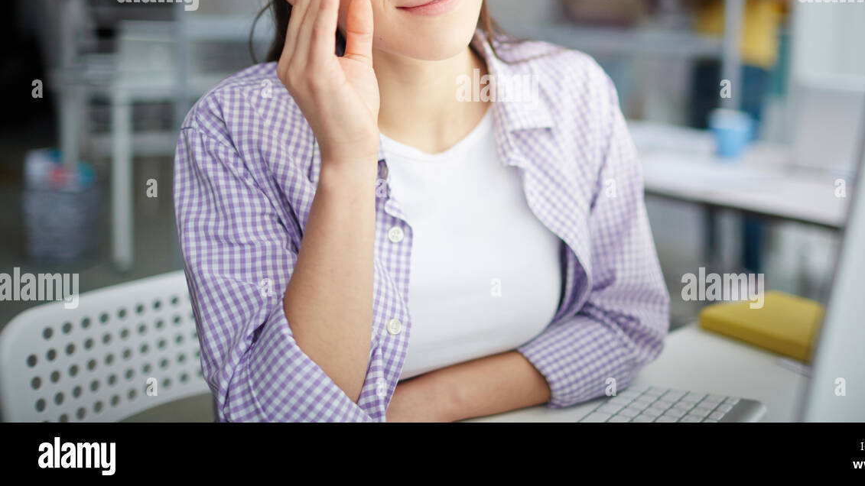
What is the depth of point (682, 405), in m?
0.81
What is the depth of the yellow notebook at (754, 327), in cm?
104.9
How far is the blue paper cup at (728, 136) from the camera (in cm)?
222.3
